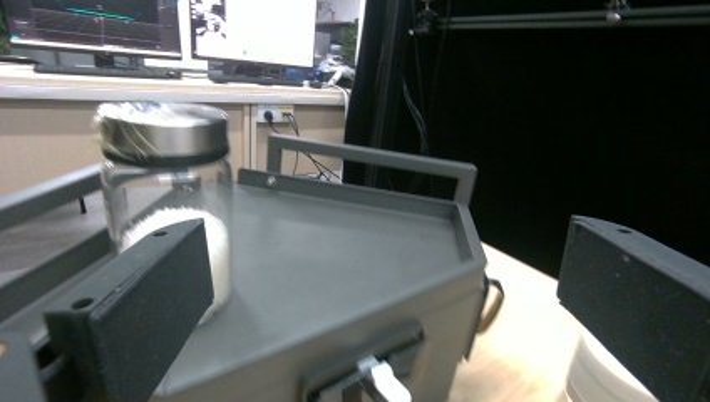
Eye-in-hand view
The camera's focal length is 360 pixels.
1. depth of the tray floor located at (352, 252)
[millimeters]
266 millimeters
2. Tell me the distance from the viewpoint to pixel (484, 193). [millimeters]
1188 millimeters
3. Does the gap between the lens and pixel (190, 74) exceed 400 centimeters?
No
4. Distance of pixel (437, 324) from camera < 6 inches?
No
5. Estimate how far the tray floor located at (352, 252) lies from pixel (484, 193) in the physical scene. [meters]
1.018 meters
